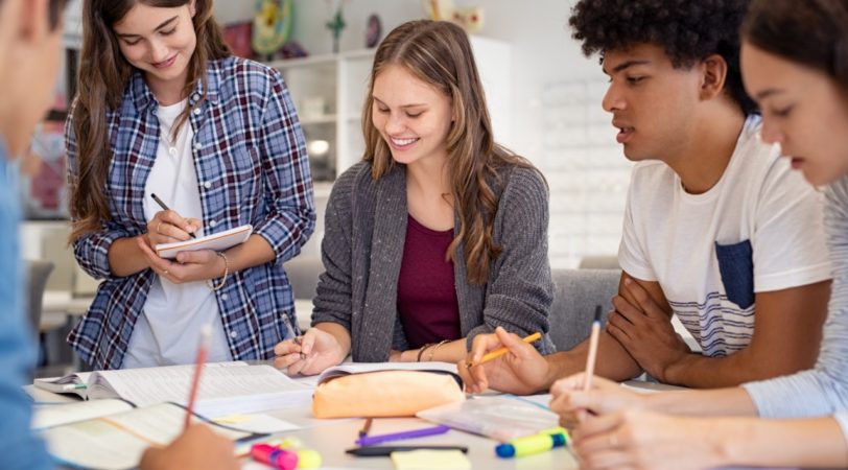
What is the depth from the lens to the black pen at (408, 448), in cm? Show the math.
Opposite edges: (345, 452), (468, 447)
Real span across the view ≈ 14.4 cm
Span in the image = √((468 − 345)² + (452 − 447)²) = 123 px
Focal length ≈ 930 px
Distance from the camera = focal length × real span / span in the image = 930 × 14.4 / 123 = 108.9 cm
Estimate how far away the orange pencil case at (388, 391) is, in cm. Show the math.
Opposite edges: (312, 395), (464, 392)
Real span across the view ≈ 20.9 cm
Span in the image = √((464 − 312)² + (395 − 392)²) = 152 px
Distance from the camera = focal length × real span / span in the image = 930 × 20.9 / 152 = 127.9 cm
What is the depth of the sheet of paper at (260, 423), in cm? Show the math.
Opposite edges: (210, 419), (300, 428)
Real span across the view ≈ 12.1 cm
Span in the image = √((300 − 210)² + (428 − 419)²) = 90 px
Distance from the camera = focal length × real span / span in the image = 930 × 12.1 / 90 = 125.0 cm
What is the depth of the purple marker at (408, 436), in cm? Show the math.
Opposite edges: (356, 442), (450, 428)
Real span across the view ≈ 11.8 cm
Span in the image = √((450 − 356)² + (442 − 428)²) = 95 px
Distance from the camera = focal length × real span / span in the image = 930 × 11.8 / 95 = 115.5 cm
